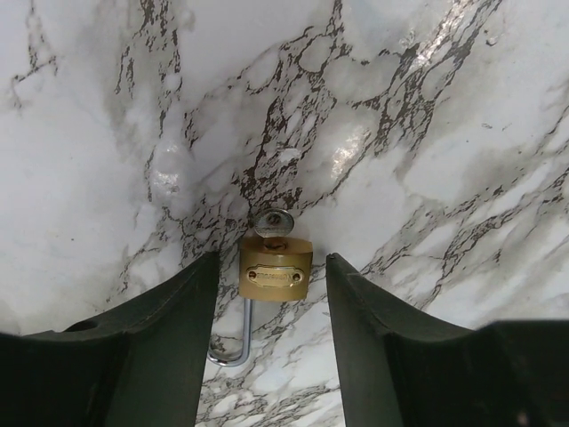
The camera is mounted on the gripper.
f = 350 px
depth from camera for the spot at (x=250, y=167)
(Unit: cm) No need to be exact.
Roughly 13 centimeters from the viewpoint.
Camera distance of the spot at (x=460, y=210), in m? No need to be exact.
Maybe 0.15 meters.
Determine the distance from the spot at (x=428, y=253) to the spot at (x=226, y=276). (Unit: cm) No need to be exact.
That's roughly 9 centimeters.
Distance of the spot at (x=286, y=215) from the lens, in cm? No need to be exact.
Estimated at 14 centimeters.
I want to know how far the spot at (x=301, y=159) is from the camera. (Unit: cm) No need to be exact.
It's about 13 centimeters away.
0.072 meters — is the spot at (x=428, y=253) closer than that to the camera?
nope
